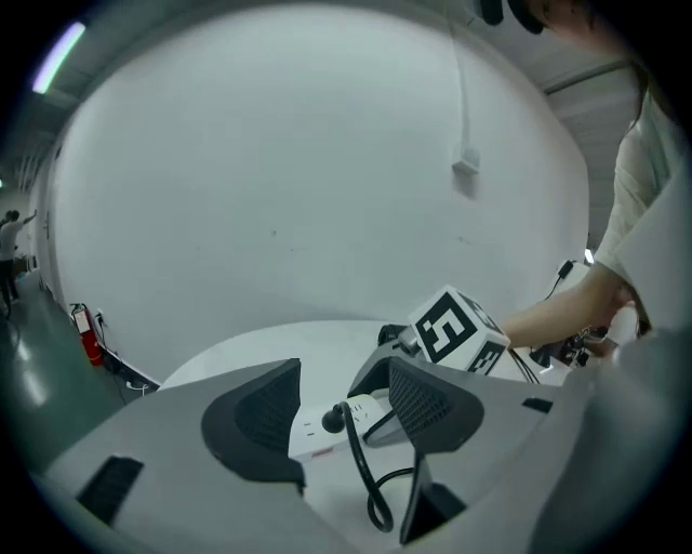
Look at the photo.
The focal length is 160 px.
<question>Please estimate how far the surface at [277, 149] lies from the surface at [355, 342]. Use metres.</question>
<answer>0.545</answer>
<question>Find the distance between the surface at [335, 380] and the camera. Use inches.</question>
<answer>10.8</answer>
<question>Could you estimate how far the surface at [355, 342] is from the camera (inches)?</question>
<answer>15.3</answer>
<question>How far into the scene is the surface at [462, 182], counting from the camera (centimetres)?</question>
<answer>42.4</answer>
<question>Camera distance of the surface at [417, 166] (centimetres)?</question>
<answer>39.9</answer>
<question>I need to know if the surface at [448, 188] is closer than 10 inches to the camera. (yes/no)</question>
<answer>No.</answer>
